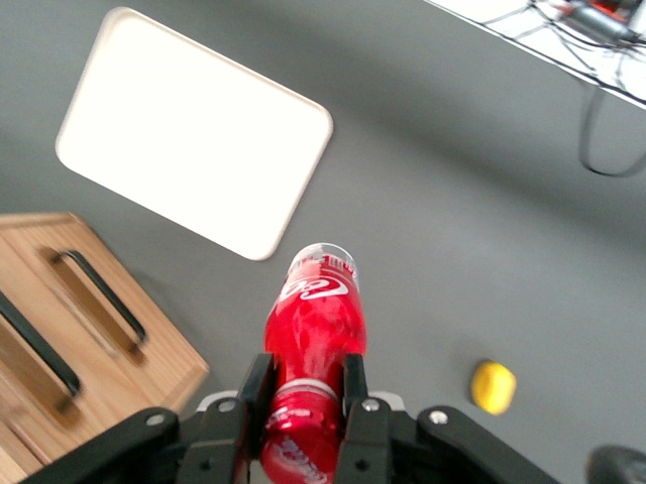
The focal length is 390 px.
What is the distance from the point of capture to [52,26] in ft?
1.964

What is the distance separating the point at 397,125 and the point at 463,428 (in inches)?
22.10

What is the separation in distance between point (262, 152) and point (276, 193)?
66 mm

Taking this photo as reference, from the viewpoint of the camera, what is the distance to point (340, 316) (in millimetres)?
158

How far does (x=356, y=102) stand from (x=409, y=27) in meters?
0.135

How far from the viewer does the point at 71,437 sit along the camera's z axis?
1.237ft

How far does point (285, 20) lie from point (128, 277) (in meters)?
0.479

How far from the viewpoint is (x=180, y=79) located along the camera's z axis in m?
0.604

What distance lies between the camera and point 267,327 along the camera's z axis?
16.6 centimetres

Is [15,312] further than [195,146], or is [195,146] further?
[195,146]

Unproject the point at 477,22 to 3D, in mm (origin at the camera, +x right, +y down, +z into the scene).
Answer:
(227, -333, 582)

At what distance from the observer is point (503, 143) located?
0.603 m

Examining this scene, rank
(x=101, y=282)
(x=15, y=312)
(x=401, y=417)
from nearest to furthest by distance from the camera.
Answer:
(x=401, y=417) → (x=15, y=312) → (x=101, y=282)

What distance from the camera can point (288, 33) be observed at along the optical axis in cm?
59.1

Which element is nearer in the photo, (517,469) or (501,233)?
(517,469)

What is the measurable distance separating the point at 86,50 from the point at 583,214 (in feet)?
2.708

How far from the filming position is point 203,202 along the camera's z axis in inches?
24.68

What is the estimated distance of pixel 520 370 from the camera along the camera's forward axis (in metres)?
0.648

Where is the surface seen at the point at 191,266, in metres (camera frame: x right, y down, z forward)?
(-0.225, 0.040, 0.641)

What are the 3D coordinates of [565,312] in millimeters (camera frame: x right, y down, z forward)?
(391, 115, 633)

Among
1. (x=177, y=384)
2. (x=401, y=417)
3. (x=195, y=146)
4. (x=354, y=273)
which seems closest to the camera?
(x=401, y=417)

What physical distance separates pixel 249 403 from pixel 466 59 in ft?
2.040

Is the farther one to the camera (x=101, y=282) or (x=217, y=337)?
(x=217, y=337)
